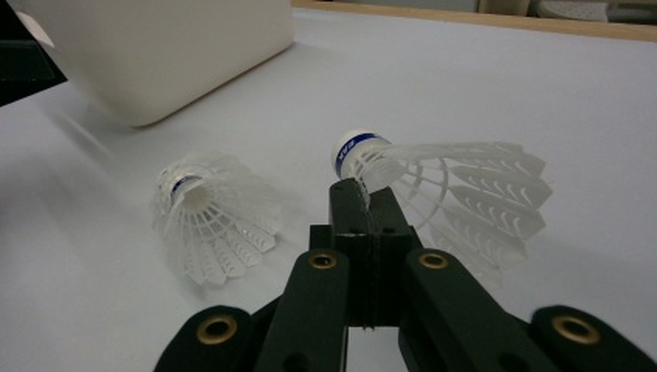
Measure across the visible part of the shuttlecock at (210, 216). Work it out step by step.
Real size ≈ 7.8 cm
Endpoints: (161, 236), (274, 192)
Size in pixels = √((274 − 161)² + (236 − 192)²) = 121 px
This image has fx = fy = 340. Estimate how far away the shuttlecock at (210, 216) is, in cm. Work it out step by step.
Depth = focal length × real size / size in pixels = 340 × 7.8 / 121 = 21.9 cm
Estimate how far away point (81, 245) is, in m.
0.230
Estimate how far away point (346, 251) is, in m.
0.078
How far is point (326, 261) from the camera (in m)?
0.072
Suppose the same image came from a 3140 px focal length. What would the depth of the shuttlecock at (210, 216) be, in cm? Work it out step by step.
Depth = focal length × real size / size in pixels = 3140 × 7.8 / 121 = 202.4 cm
